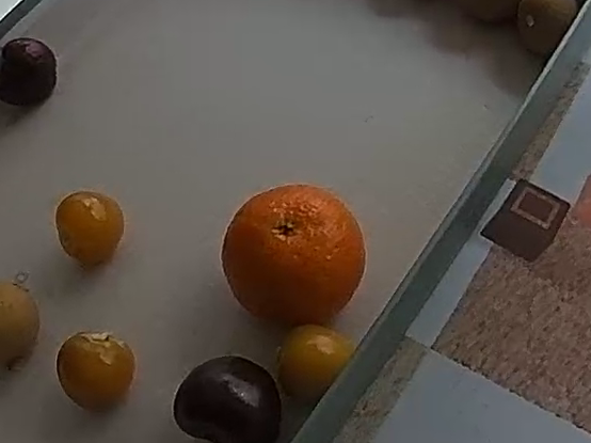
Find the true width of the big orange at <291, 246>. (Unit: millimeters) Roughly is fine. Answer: 38 mm wide.
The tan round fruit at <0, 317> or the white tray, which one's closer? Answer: The tan round fruit, I think.
